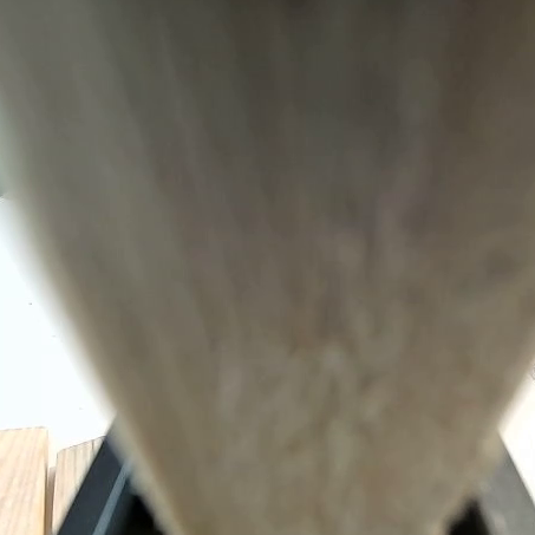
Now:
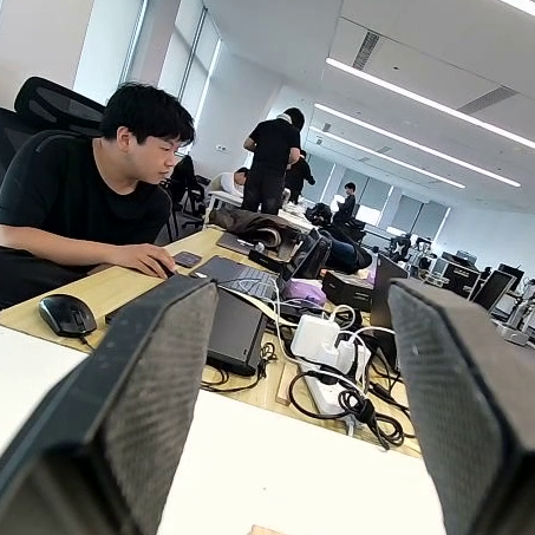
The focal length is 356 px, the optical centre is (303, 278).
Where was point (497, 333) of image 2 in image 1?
moved
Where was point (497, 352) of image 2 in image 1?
moved
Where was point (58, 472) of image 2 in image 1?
on the gripper
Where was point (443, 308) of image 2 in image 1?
moved
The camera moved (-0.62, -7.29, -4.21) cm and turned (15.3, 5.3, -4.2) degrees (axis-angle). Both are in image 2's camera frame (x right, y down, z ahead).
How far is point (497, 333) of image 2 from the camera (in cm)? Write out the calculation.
Match in image 1: it moved, so can't triangulate
Estimated depth ≈ 6.5 cm
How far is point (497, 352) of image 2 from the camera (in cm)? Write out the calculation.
Match in image 1: it moved, so can't triangulate
Estimated depth ≈ 6.1 cm
